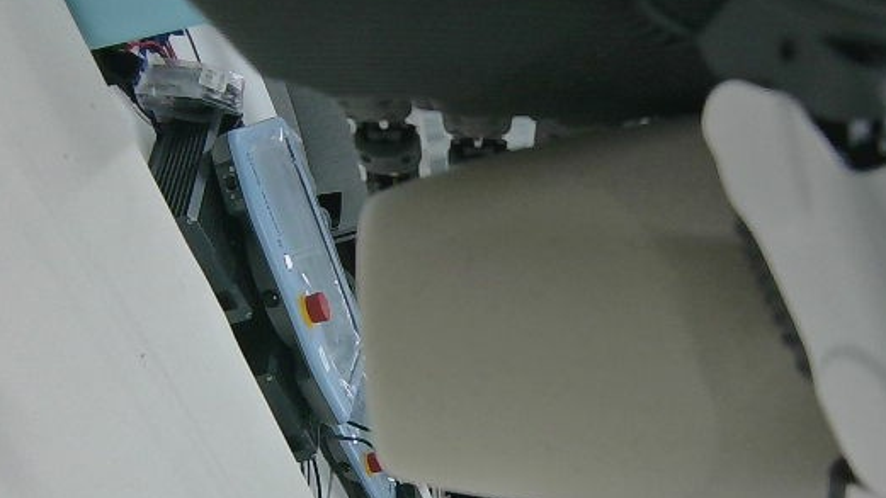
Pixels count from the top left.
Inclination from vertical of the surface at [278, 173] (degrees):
89
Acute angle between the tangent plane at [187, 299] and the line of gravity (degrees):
90
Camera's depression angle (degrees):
6
